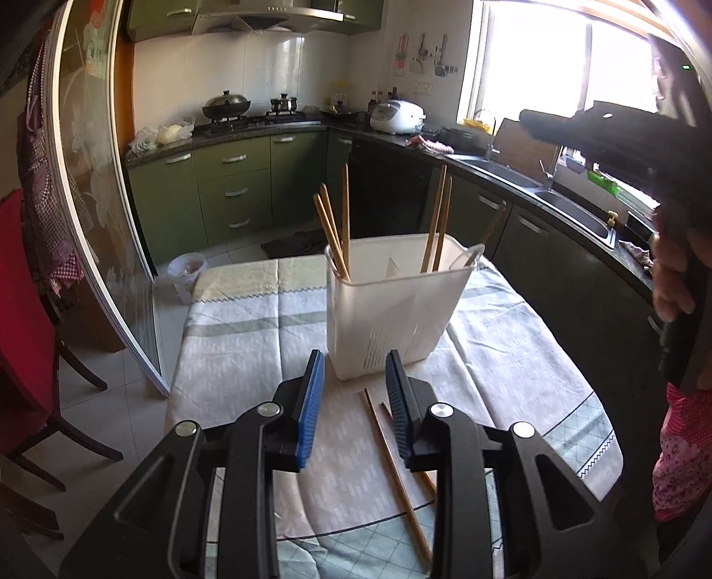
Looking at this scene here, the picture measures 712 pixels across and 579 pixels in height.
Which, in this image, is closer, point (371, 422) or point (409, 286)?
point (409, 286)

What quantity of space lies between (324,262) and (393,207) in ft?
3.194

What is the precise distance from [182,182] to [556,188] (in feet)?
6.560

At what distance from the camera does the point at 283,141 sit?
1463 millimetres

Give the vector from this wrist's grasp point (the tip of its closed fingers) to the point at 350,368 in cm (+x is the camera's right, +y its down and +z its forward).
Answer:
(-0.3, 5.1, 17.3)

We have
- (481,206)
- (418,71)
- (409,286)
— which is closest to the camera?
(409,286)

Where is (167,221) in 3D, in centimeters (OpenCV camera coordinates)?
(-110.1, -41.9, 131.7)

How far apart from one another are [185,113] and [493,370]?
84.69 inches

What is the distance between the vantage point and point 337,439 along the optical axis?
0.263 m

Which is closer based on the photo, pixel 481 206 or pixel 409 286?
pixel 409 286

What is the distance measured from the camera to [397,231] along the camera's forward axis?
1408 millimetres

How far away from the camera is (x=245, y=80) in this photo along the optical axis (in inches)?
56.43

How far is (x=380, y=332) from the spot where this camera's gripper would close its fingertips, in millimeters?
144

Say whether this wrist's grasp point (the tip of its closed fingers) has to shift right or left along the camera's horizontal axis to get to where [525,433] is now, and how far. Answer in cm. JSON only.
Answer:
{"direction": "right", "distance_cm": 5.2}

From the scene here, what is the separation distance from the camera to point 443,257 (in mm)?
295

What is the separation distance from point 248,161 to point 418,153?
3.219 ft

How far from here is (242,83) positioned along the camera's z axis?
143.5cm

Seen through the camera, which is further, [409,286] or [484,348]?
[484,348]

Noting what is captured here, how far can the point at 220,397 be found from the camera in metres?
0.282

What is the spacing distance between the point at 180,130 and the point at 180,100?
13.71 inches

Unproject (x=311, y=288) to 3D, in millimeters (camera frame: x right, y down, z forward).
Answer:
(-68, -6, 445)

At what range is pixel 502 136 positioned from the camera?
45.62 inches

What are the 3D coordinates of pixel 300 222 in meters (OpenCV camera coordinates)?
(-0.388, -0.505, 1.941)

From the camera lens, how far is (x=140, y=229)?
1226 mm

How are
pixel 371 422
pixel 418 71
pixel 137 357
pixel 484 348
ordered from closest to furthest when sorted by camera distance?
pixel 371 422, pixel 484 348, pixel 137 357, pixel 418 71

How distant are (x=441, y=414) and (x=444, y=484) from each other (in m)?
0.026

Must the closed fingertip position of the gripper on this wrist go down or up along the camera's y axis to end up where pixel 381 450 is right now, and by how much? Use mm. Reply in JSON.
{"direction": "down", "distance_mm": 134}
